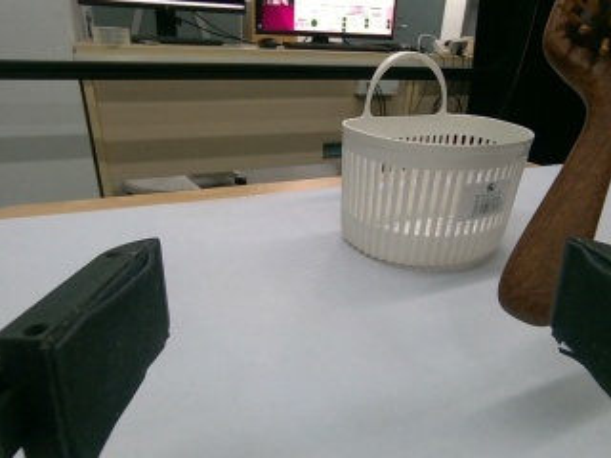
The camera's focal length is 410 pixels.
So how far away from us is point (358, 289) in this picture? 30.2 cm.
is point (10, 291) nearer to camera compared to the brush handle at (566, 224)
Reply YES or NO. NO.
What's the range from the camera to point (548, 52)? 19.5 cm.
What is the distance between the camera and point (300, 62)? 135.1 cm.
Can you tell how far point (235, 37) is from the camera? 176.0 cm.
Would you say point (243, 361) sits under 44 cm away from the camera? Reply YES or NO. YES.
